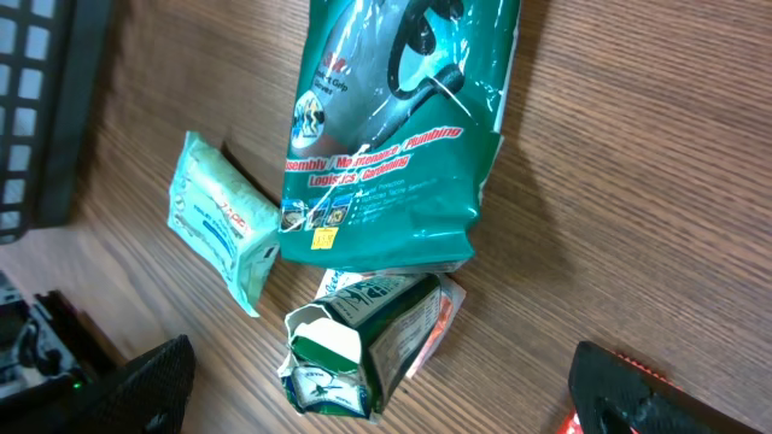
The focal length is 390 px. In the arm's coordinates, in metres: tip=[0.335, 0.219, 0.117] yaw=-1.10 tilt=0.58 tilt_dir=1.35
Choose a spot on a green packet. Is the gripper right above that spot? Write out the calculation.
Green packet: pixel (360, 330)
Where the gripper would land: (492, 265)
Gap right in the picture: about -0.017 m
Gap up in the picture: about -0.003 m
Picture right, in the arm's axes = (cos(yaw), sin(yaw)) = (cos(-1.10), sin(-1.10)) = (0.454, -0.891)
Picture up, in the arm's axes = (-sin(yaw), cos(yaw)) = (0.891, 0.454)
Move = gap right * picture right + gap up * picture up = -0.017 * (0.454, -0.891) + (-0.003) * (0.891, 0.454) = (-0.010, 0.014) m
Target = tip + move = (0.335, 0.219) + (-0.010, 0.014) = (0.325, 0.233) m
Length of the move = sqrt((-0.010)^2 + 0.014^2) = 0.017 m
Lined up (within 0.02 m)? 0.017 < 0.02, so yes
